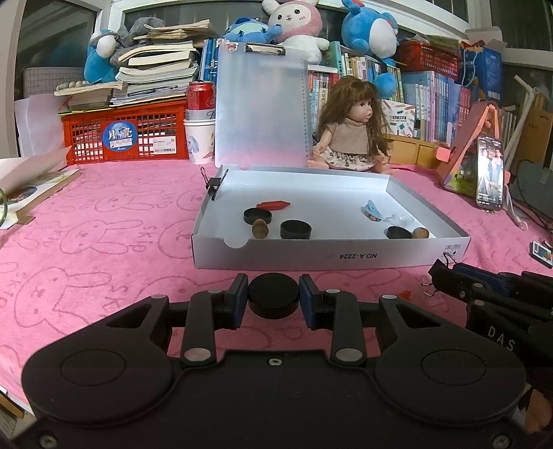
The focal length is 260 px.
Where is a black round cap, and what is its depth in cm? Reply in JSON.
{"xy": [294, 229], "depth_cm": 27.6}
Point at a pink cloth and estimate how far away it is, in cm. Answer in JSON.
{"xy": [108, 242], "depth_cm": 24.1}
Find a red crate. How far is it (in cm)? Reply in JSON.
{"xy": [160, 119], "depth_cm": 54.0}
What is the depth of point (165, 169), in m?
0.495
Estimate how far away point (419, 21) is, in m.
0.627
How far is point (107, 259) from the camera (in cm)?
21.4
